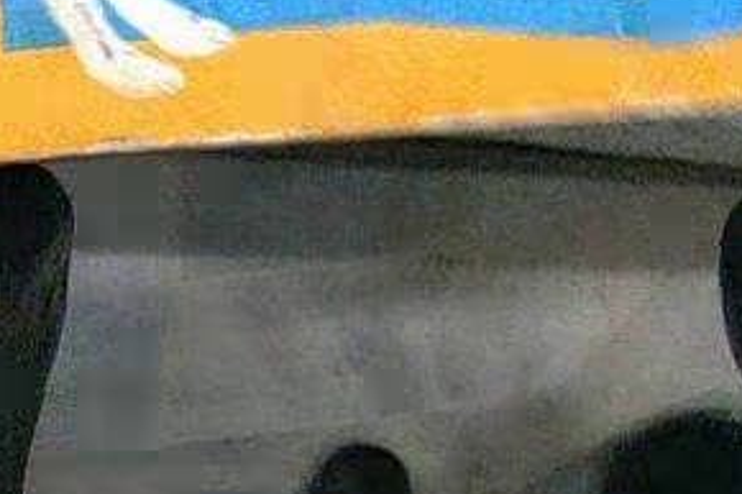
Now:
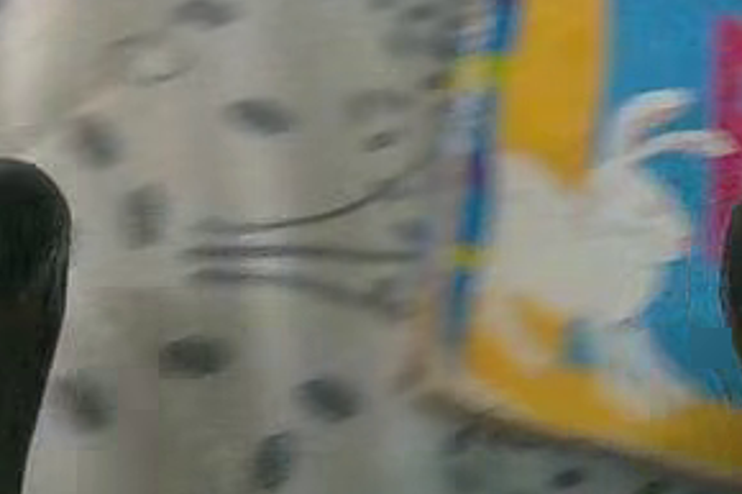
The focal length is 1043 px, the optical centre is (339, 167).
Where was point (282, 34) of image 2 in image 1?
out of view
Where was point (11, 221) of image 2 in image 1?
on the gripper
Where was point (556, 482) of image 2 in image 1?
out of view
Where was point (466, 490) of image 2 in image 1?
out of view
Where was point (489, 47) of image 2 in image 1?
out of view
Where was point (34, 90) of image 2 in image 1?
out of view
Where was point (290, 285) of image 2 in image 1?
out of view
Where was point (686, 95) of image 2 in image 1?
out of view
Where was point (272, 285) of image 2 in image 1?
out of view
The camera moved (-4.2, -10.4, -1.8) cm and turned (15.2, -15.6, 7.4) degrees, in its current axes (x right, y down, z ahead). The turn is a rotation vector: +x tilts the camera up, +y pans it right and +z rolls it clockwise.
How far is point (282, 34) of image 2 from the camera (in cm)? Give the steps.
In image 1: out of view, so can't triangulate
Depth by eye: about 15.1 cm
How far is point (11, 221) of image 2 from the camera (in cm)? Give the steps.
In image 1: it moves with the camera, so can't triangulate
Depth by eye: about 8.6 cm
